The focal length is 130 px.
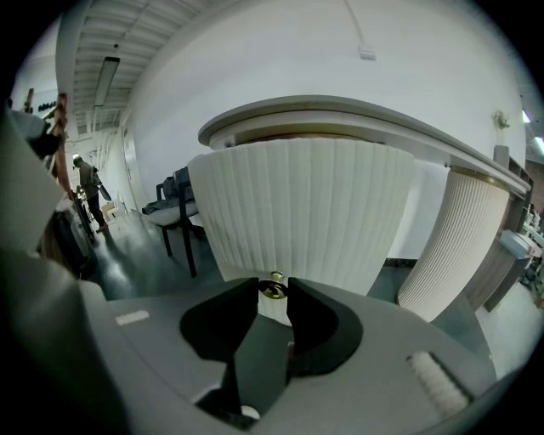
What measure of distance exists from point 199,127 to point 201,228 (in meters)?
0.925

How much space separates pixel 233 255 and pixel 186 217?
2.320 ft

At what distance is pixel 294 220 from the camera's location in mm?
103

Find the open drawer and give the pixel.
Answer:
(305,213)

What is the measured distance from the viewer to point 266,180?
0.096m

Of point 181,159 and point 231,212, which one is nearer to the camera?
point 231,212

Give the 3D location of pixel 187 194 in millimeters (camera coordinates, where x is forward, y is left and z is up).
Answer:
(909, 686, 162)

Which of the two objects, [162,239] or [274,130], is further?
[162,239]

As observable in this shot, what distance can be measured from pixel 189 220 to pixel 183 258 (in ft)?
1.216

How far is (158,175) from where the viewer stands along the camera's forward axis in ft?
4.108

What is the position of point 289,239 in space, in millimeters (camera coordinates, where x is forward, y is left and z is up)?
(108, -14, -21)

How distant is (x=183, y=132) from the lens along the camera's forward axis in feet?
2.873

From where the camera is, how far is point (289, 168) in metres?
0.090

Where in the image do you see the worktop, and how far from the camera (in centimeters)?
(357, 115), 10.8 centimeters

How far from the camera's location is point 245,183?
3.95 inches

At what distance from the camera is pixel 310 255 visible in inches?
4.34

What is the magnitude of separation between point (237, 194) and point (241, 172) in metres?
0.018

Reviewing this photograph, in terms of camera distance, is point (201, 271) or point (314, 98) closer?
point (314, 98)

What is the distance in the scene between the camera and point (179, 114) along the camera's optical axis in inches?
31.97
